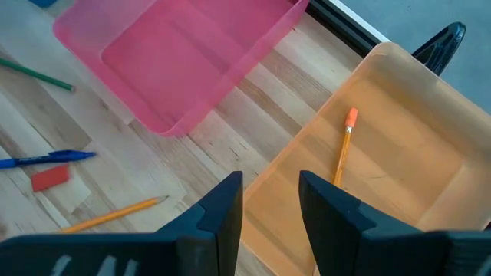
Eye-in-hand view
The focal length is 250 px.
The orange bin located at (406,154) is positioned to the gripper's right.
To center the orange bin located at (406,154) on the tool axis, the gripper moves 7.2 in right and 2.7 in down.
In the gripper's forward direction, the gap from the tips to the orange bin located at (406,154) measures 7.2 in.
